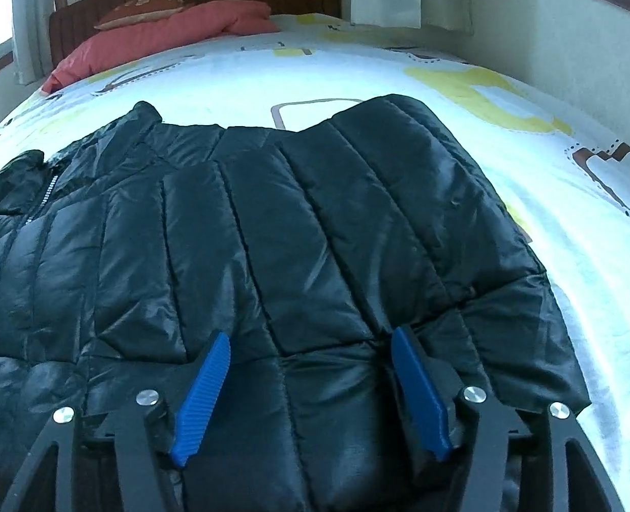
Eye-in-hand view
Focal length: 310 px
**Along the viewing direction, how far away is pixel (534,145)?**
Approximately 28.2 cm.

**How far into the scene is pixel (493,231), counting from the camera?**
Estimated at 12.6 cm.

**Distance from pixel (385,234) to pixel (521,71)?**
~61.2 cm

